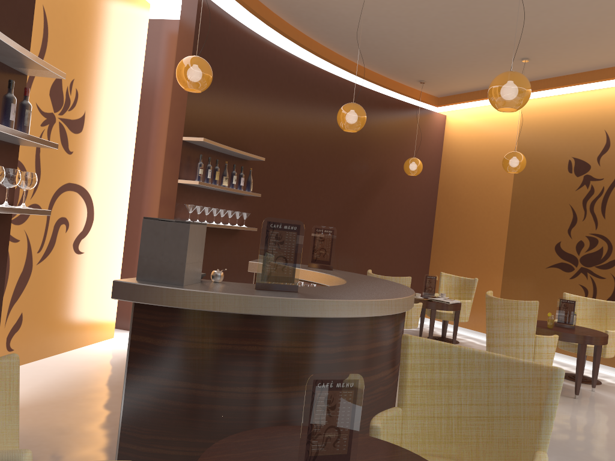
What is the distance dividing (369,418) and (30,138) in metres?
2.61

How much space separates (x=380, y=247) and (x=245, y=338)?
6.33 meters

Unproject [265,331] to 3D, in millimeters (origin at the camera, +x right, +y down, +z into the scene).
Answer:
(-224, 537, 2824)

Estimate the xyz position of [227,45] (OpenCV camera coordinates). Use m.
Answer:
(-0.91, -2.11, 6.09)

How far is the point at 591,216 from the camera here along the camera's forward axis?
7.41 metres

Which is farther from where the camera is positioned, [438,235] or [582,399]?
[438,235]

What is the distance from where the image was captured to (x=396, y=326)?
11.6ft

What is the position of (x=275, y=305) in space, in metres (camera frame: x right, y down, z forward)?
(-0.17, 0.39, 2.78)

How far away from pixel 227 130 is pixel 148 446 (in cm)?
418

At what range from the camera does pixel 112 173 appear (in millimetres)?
5672

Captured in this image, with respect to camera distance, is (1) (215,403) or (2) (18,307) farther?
(2) (18,307)

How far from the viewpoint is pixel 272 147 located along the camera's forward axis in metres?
7.06

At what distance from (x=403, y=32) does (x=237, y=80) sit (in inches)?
83.4

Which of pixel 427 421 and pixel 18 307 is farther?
pixel 18 307

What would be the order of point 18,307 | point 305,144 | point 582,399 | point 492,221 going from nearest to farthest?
point 18,307 < point 582,399 < point 305,144 < point 492,221

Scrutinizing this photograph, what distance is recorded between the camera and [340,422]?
1747mm

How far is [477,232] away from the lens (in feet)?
29.3

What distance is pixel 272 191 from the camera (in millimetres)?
7130

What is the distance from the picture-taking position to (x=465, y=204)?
30.1 ft

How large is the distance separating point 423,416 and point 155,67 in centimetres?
540

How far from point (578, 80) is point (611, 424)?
4.62m

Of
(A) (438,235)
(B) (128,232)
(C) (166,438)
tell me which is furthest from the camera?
(A) (438,235)

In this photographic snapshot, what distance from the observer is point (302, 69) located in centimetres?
740
